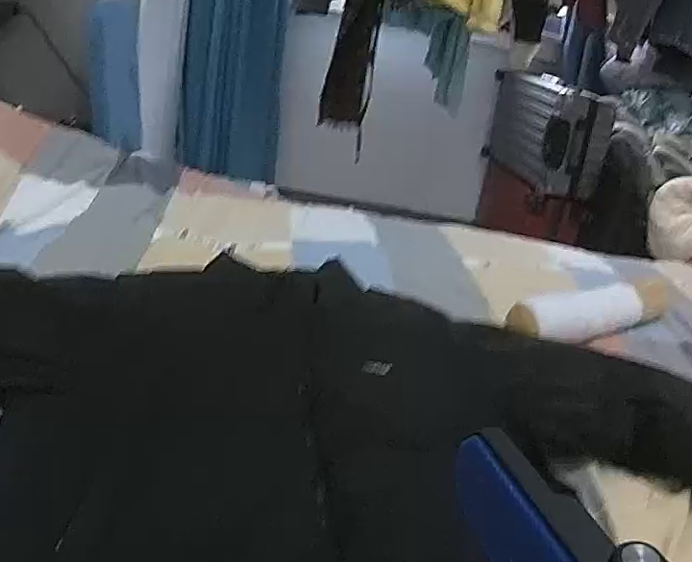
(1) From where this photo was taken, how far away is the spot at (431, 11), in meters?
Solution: Approximately 1.902 m.
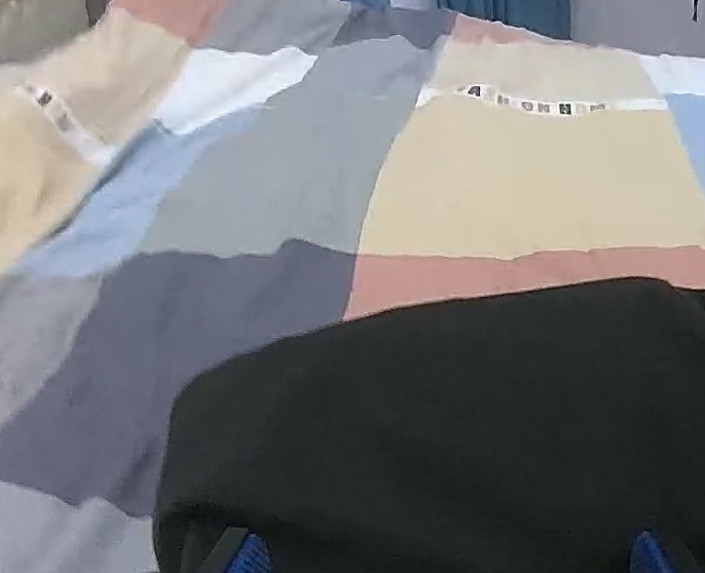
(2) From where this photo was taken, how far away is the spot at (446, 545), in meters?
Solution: Approximately 0.106 m.
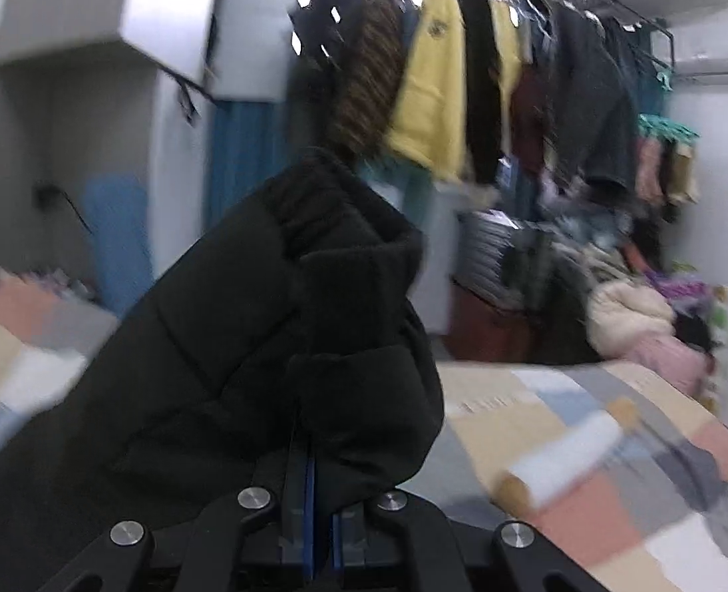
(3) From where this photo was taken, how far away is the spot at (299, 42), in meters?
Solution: Approximately 1.214 m.
